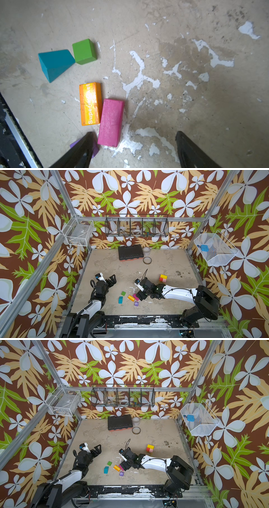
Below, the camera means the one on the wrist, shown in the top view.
how far to strafe and how far to raise or lower to aim at the green cube at [84, 51]

left by 3.0 inches / up by 2.4 inches

How much approach distance remains between the fingertips and the orange lettered block at [90, 104]?

2.1 inches

Measure how far the flat magenta rectangular block at [111, 122] is from the gripper's fingertips.

2.0 inches

How much left-right adjustment before the fingers are lined up with the orange lettered block at [90, 104]?

left by 2.5 inches

